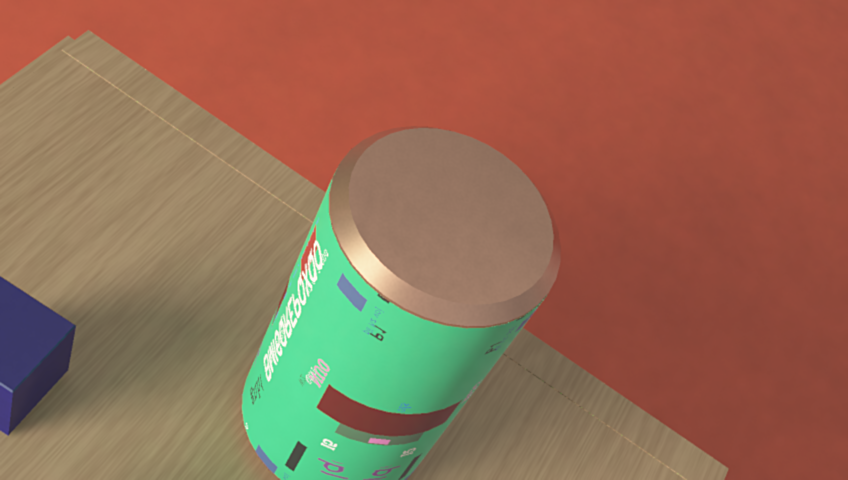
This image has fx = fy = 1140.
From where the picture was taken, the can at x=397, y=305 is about 287 mm away.
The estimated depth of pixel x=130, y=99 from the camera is 449 mm.
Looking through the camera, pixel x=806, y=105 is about 1031 mm away.
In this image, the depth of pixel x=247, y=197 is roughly 440 mm.
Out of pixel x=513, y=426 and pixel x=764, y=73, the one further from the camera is pixel x=764, y=73.
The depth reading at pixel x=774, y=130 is 995 mm.
